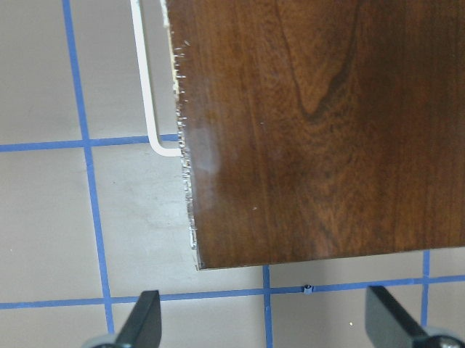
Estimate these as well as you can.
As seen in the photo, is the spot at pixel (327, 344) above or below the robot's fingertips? below
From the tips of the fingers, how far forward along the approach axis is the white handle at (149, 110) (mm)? 164
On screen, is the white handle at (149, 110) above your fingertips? yes
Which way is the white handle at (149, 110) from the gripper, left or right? left
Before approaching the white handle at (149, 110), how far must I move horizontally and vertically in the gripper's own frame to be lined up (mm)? left 93 / up 100
